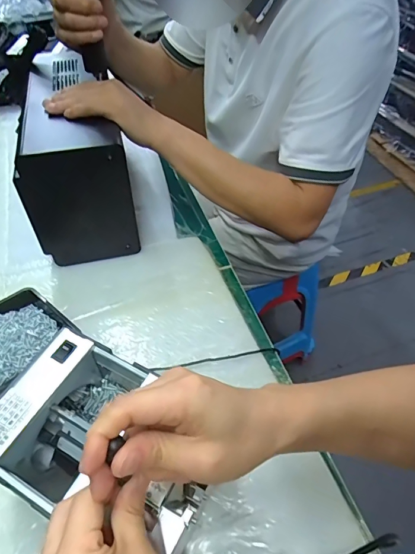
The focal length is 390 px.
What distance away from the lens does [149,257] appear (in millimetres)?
621

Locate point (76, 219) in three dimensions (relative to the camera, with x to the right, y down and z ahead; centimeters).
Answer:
(-18.9, -8.3, 55.8)

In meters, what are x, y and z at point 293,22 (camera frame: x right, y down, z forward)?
(0.121, -0.360, 0.550)

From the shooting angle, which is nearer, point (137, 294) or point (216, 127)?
point (137, 294)

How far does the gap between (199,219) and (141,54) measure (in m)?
0.331

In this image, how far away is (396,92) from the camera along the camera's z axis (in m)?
1.803

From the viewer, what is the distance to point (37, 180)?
1.640 ft

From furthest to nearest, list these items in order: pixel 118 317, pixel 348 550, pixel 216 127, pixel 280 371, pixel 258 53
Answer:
1. pixel 216 127
2. pixel 258 53
3. pixel 118 317
4. pixel 280 371
5. pixel 348 550

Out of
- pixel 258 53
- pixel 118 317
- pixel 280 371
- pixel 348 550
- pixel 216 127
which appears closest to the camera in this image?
pixel 348 550

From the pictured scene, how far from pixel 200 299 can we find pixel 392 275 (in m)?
1.269

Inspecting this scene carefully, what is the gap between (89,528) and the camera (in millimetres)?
216

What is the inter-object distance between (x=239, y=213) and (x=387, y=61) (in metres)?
0.282

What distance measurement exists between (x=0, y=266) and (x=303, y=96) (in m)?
0.521

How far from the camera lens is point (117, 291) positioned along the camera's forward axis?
1.909 ft

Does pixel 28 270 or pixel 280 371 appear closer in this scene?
pixel 280 371

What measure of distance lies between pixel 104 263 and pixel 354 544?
47.3 centimetres

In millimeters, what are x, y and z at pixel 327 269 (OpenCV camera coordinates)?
(508, -31, 1644)

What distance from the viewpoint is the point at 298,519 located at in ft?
1.268

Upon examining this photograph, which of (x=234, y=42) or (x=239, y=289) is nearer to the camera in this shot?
(x=239, y=289)

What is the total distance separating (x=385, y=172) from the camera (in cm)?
198.5

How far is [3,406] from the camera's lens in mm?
313

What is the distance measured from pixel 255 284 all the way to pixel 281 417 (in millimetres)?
703

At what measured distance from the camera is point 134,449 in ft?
0.744
